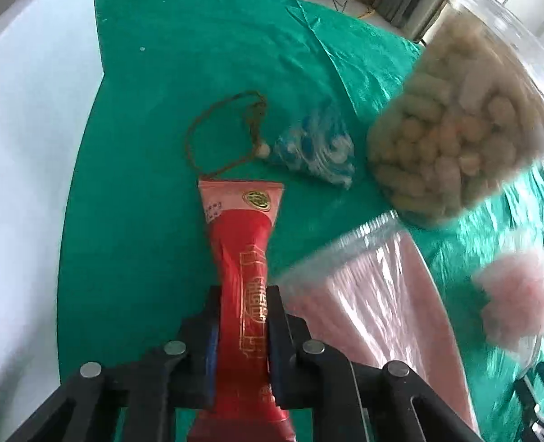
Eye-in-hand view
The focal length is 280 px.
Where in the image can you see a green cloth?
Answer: (158, 117)
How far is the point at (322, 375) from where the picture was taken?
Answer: Depth: 6.5 cm.
